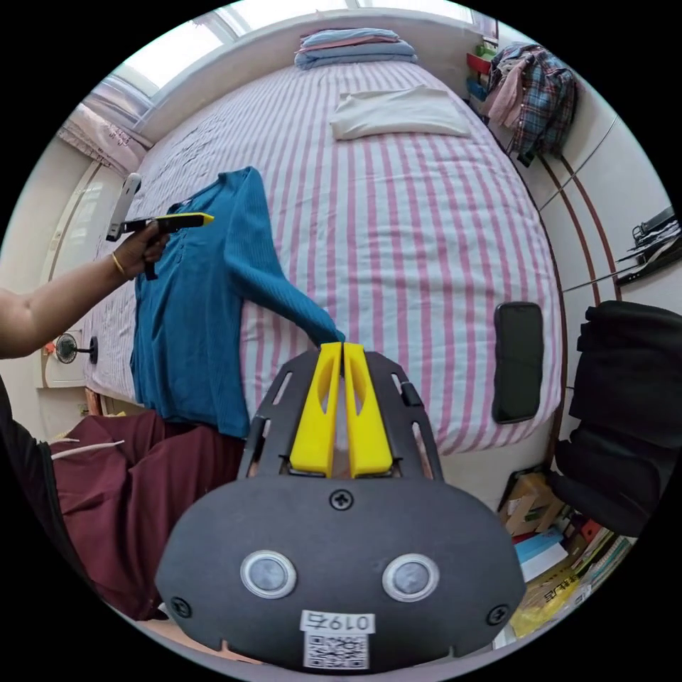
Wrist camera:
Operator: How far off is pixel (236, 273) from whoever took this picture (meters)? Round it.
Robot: 0.29 meters
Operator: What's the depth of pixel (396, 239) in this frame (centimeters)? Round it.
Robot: 26 centimeters
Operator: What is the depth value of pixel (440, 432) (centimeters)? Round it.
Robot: 25 centimeters
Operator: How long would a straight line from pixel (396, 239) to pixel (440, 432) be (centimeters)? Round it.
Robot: 29 centimeters
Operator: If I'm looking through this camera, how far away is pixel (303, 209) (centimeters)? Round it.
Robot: 30 centimeters
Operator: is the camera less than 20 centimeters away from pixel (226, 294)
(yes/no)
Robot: No
